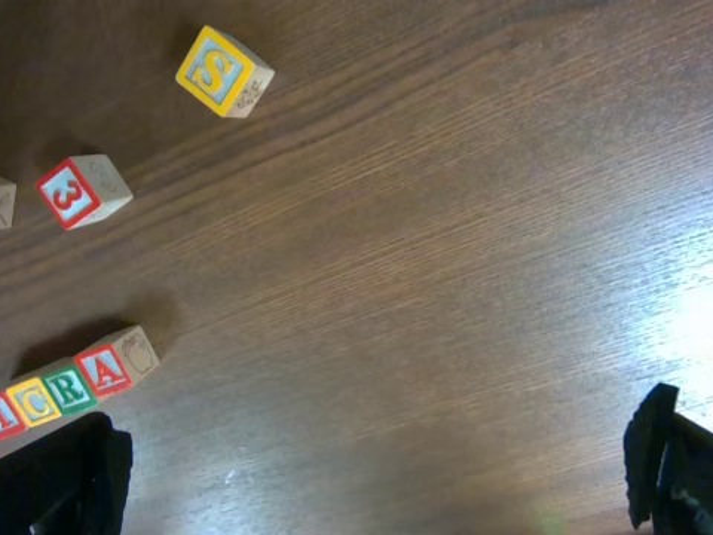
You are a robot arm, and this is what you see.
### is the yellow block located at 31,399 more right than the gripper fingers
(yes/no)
no

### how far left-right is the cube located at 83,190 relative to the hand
left 14.5 cm

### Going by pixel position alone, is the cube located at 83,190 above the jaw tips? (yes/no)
yes

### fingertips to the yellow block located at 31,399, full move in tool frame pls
left 20.5 cm, down 13.2 cm, forward 16.8 cm

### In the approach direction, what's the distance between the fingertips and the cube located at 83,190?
17.8 cm

